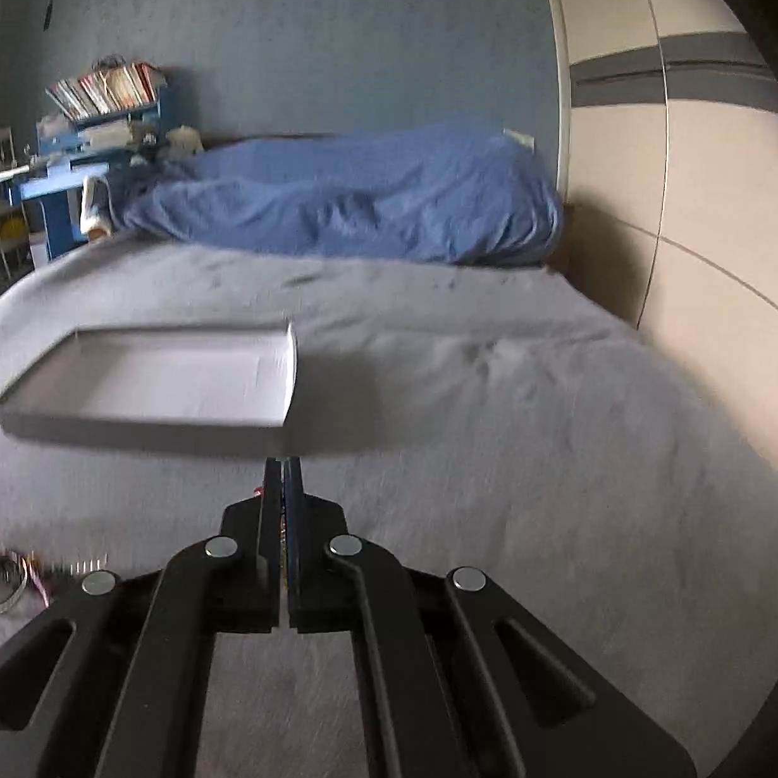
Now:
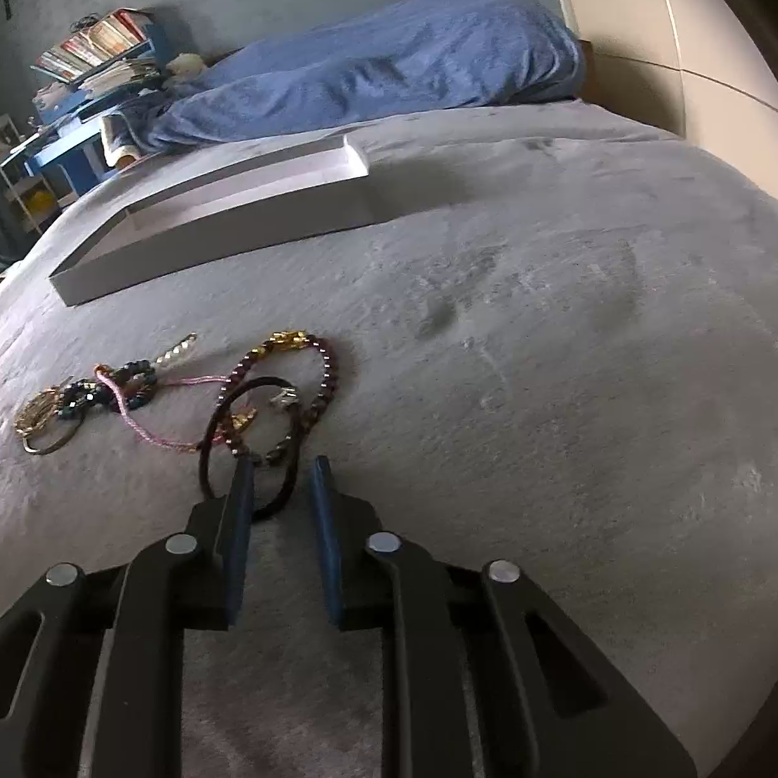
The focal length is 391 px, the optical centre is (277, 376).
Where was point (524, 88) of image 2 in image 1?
[494, 253]
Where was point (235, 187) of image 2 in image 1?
[179, 344]
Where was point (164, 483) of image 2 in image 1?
hidden
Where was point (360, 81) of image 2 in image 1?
[335, 215]
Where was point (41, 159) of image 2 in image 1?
[24, 192]
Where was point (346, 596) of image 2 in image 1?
on the gripper
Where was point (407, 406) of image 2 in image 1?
[249, 674]
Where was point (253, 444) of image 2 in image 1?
hidden
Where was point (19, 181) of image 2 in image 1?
out of view
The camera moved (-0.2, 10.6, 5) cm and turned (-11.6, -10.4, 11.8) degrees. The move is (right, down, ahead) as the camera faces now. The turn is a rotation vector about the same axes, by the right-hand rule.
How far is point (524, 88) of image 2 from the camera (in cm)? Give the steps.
Same point in image 1: (494, 253)
Lens distortion: too large to triangulate
Estimated depth: about 58.4 cm
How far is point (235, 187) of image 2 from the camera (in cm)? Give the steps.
Same point in image 1: (179, 344)
Lens distortion: too large to triangulate
Estimated depth: about 42.2 cm
